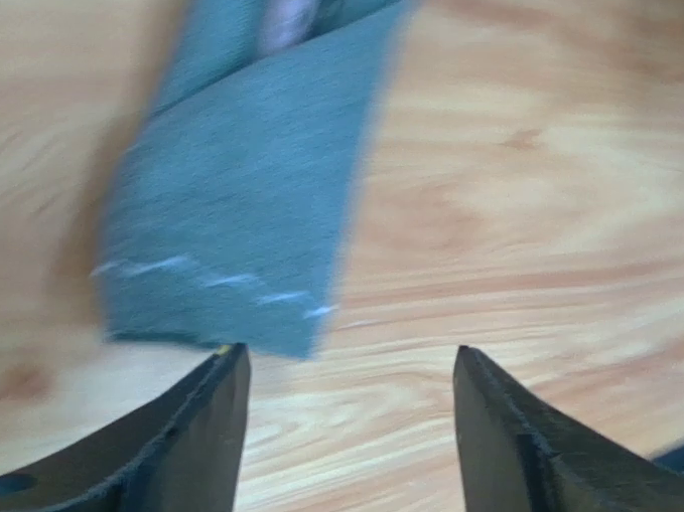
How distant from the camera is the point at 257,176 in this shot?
226 mm

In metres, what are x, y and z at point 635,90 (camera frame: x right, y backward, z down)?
(0.186, -0.413, -0.105)

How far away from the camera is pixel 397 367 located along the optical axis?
0.977 feet

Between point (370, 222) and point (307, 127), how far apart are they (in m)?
0.06

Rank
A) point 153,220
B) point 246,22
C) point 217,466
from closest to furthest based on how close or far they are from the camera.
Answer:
1. point 217,466
2. point 153,220
3. point 246,22

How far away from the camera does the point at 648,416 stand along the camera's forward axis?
42.1 centimetres

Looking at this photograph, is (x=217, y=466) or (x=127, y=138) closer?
(x=217, y=466)

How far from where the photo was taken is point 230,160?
0.22m

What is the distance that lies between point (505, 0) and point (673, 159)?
18.2 centimetres

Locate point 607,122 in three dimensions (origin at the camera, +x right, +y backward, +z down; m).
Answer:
(0.161, -0.395, -0.081)

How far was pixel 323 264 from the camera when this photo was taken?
0.25 meters

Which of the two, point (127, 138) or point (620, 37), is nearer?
point (127, 138)

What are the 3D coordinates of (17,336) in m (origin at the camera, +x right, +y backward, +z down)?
(-0.103, -0.208, 0.026)

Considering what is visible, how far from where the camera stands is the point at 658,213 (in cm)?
42.9

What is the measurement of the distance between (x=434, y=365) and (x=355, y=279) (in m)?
0.06

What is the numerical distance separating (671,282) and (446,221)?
214 millimetres

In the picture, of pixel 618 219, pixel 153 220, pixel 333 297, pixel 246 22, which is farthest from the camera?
pixel 618 219

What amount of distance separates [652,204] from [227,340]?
318 mm

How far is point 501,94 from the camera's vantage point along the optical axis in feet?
1.12

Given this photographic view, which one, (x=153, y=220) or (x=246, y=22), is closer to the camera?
(x=153, y=220)

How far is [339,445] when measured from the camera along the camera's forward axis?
278 millimetres

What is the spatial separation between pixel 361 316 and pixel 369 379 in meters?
0.03

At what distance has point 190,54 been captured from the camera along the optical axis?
0.21 metres
